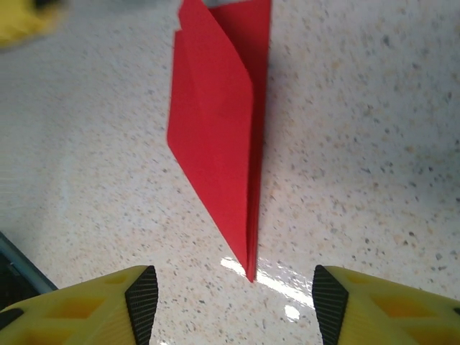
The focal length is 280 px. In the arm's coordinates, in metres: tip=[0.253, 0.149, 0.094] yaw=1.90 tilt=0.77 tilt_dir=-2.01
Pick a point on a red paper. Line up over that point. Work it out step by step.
Red paper: pixel (221, 44)
Spot straight below the gripper: (320, 238)
Error right in the image ≈ -0.055 m
Error up in the image ≈ 0.124 m
Image right, in the arm's axes = (cos(yaw), sin(yaw)) = (cos(1.90), sin(1.90)) = (-0.323, 0.946)
Image up, in the arm's axes = (-sin(yaw), cos(yaw)) = (-0.946, -0.323)
Move = error right * image right + error up * image up = -0.055 * (-0.323, 0.946) + 0.124 * (-0.946, -0.323) = (-0.100, -0.092) m
New position = tip + move = (0.253, 0.149) + (-0.100, -0.092) = (0.153, 0.057) m
Length of the move = sqrt((-0.100)^2 + (-0.092)^2) = 0.136 m
Lined up already (within 0.02 m)? 0.136 >= 0.02, so no
